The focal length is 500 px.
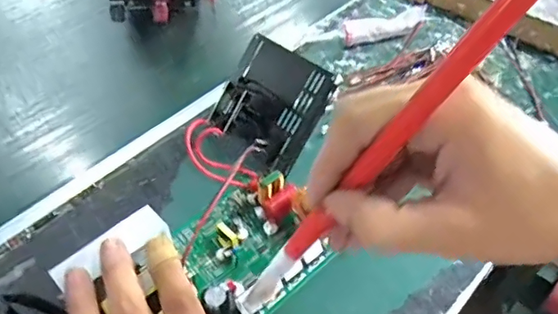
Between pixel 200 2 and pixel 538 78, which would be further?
pixel 200 2

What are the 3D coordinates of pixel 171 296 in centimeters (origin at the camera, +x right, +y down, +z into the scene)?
(-5.8, 7.6, 27.0)

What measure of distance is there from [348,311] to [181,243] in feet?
0.419

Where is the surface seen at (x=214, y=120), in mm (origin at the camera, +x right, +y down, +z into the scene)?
(-52, -29, 399)

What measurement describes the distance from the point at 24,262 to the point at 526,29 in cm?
52.3

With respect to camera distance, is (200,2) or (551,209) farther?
(200,2)

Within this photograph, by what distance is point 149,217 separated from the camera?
31.7 centimetres

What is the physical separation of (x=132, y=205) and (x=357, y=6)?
14.14 inches

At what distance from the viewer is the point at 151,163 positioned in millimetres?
418

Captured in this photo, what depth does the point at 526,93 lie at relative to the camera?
1.597 feet

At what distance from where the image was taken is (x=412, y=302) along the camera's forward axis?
0.334 metres

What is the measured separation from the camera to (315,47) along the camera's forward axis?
530 millimetres

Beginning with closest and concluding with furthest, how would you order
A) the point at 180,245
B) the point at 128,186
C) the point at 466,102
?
1. the point at 466,102
2. the point at 180,245
3. the point at 128,186

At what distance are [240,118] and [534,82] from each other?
30.3 cm

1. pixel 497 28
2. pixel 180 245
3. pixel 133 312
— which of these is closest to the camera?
pixel 497 28

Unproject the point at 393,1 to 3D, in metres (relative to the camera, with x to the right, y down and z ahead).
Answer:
(0.139, -0.189, 0.603)

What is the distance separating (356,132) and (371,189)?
0.048 meters

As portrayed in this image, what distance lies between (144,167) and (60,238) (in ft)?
0.279

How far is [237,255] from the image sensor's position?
352 mm

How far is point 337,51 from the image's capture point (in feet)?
1.713

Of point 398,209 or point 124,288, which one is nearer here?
point 398,209

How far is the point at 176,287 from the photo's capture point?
0.272 meters

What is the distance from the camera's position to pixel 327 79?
0.391 meters
